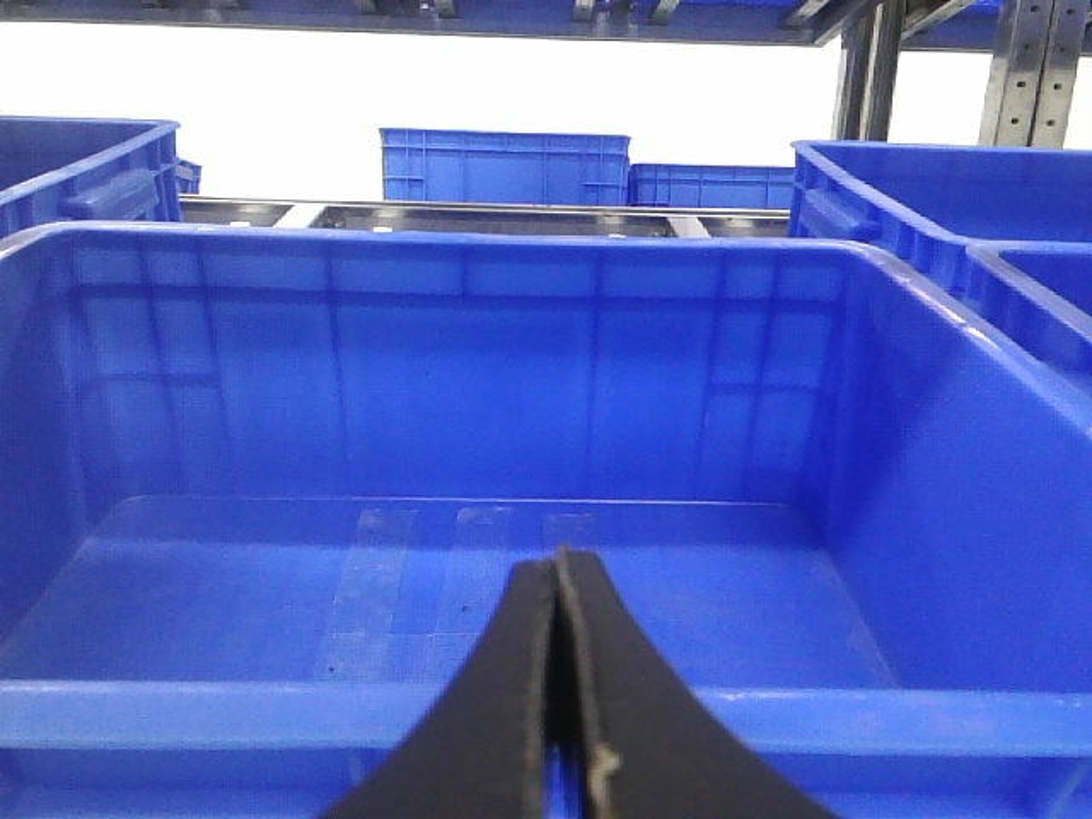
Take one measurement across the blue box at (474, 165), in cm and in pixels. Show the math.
True size ≈ 32.7 cm
Edge pixels: (385, 163), (627, 171)
Size in pixels = sqrt((627 - 385)^2 + (171 - 163)^2) = 242 px
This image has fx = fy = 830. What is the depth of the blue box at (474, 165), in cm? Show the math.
Distance from the camera = focal length * true size / size in pixels = 830 * 32.7 / 242 = 112.2 cm
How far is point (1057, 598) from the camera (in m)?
0.263
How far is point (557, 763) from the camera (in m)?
0.098
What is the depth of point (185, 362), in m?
0.429
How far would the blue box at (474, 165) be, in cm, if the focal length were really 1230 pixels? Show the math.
Distance from the camera = focal length * true size / size in pixels = 1230 * 32.7 / 242 = 166.2 cm
